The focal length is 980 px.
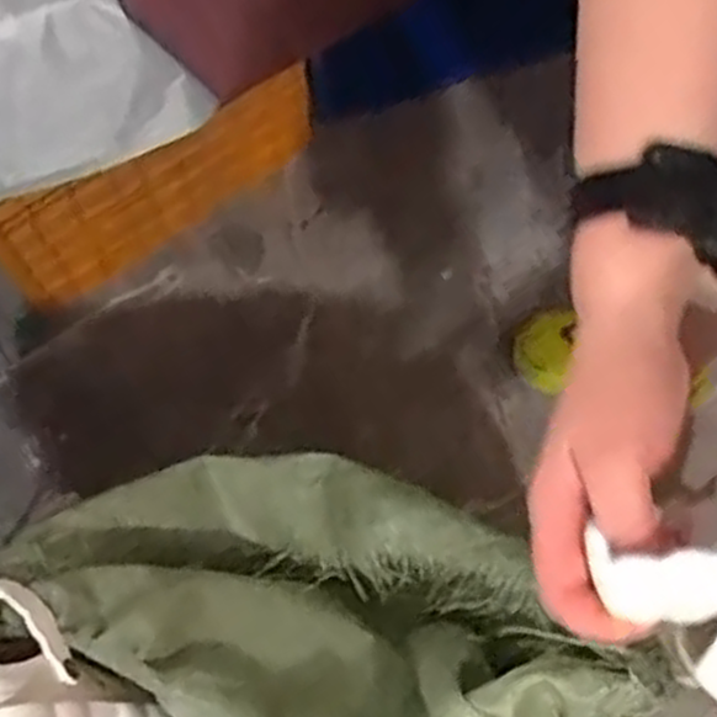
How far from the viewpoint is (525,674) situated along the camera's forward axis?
55.9 cm

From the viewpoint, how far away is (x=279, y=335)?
4.697 feet

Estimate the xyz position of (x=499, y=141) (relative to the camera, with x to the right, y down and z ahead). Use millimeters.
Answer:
(221, -332, 1572)

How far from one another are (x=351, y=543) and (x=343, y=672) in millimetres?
104

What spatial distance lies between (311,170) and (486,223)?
285 millimetres

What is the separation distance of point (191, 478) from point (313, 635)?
167 mm

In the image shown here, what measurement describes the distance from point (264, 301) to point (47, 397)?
342 millimetres

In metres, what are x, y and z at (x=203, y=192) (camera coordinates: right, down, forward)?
(-0.232, -0.244, 1.527)

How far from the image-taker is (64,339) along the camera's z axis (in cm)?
152.6

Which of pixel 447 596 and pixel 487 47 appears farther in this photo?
pixel 487 47

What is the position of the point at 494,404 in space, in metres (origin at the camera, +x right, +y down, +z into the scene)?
(0.202, 0.071, 1.445)

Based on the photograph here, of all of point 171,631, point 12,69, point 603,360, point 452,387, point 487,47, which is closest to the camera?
point 603,360

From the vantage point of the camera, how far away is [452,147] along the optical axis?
62.05 inches

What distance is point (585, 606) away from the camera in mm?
388

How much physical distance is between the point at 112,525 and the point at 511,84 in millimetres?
1093

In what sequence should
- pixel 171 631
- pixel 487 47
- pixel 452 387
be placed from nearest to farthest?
1. pixel 171 631
2. pixel 452 387
3. pixel 487 47

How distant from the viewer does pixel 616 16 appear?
1.413 feet

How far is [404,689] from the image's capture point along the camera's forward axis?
0.700 m

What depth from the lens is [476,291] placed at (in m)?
1.511

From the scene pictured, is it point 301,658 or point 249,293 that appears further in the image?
point 249,293

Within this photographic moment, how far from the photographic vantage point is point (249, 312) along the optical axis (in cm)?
146.7

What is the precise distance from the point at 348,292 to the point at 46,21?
0.755m

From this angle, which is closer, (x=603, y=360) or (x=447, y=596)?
(x=603, y=360)
